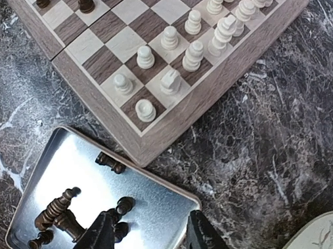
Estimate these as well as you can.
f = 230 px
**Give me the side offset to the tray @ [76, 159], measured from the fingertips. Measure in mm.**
left by 76

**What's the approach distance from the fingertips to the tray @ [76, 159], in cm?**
11.5

